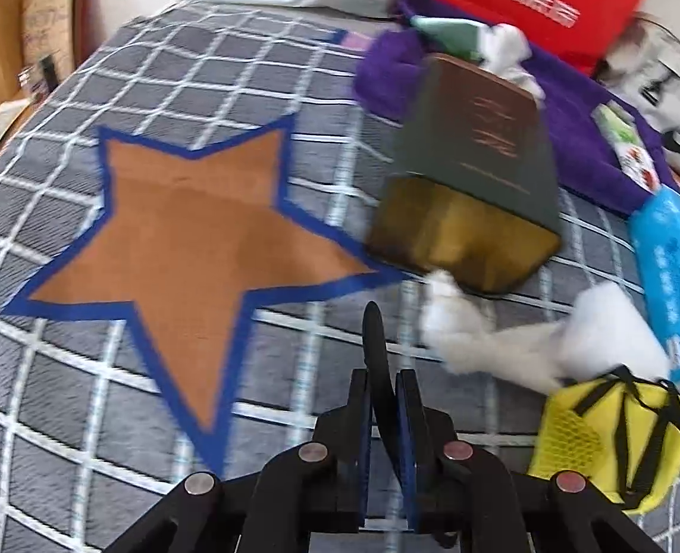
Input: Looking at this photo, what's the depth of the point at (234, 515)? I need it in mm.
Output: 63 mm
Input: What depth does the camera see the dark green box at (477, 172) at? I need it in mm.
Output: 132 mm
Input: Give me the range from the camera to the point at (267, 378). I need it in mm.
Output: 139 mm
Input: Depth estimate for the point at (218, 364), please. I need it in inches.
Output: 5.5 in
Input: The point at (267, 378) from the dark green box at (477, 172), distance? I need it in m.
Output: 0.116 m
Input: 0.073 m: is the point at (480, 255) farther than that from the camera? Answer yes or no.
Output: yes
